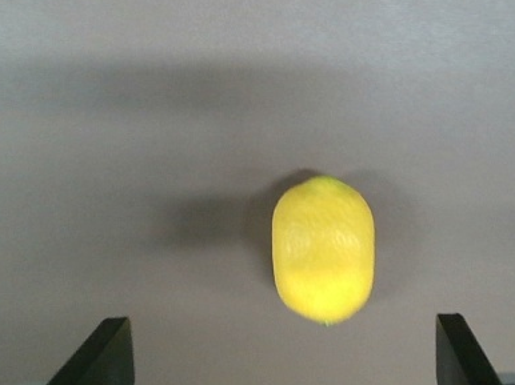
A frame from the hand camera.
gripper approach distance the lemon (metres)	0.107
the lemon lateral displacement from the jaws (metres; use signs: + is left)	-0.014
